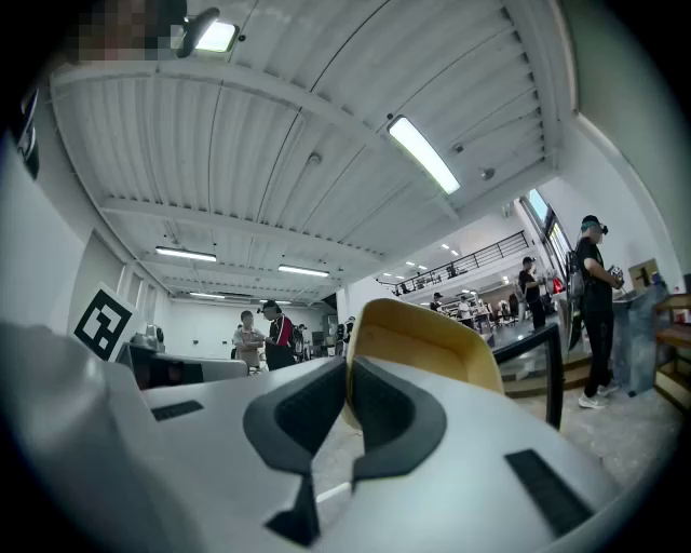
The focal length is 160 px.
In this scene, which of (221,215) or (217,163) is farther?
(221,215)

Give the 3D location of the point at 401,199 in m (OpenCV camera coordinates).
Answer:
(0.772, -1.124, 2.203)

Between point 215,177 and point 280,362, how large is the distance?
7.376ft

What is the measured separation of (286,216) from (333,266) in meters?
2.04

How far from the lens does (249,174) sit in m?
1.51

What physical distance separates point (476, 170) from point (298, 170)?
91.75 inches

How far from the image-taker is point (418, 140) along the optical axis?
3.592 feet

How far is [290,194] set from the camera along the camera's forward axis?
1906 millimetres

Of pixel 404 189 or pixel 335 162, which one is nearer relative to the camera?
pixel 335 162

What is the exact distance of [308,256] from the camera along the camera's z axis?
349.8 centimetres

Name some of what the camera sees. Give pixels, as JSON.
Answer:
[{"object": "container", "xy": [432, 340]}]

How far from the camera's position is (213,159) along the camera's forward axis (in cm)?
120.6

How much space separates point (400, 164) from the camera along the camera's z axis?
5.388 feet

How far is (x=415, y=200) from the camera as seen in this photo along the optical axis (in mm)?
2237

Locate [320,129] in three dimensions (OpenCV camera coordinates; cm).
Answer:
(-26.4, -137.2, 120.8)

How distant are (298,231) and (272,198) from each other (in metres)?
0.80

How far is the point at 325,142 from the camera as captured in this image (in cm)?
134.0

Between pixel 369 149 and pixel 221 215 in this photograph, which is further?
pixel 221 215
